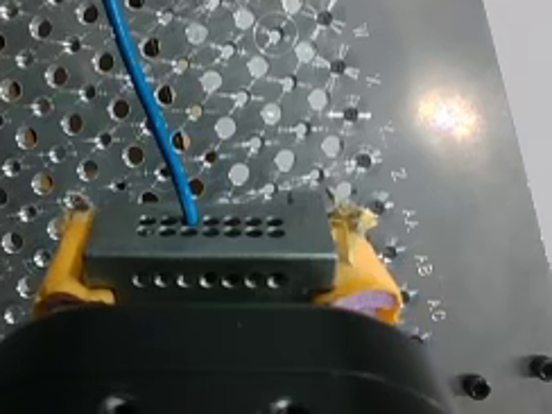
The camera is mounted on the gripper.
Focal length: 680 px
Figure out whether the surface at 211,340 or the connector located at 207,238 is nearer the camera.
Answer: surface at 211,340
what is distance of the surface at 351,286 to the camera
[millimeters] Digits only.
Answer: 114
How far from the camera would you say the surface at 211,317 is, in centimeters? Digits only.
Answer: 8.7
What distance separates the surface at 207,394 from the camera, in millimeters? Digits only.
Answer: 76
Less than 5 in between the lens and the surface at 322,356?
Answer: Yes.
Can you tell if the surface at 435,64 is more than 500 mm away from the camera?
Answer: No.
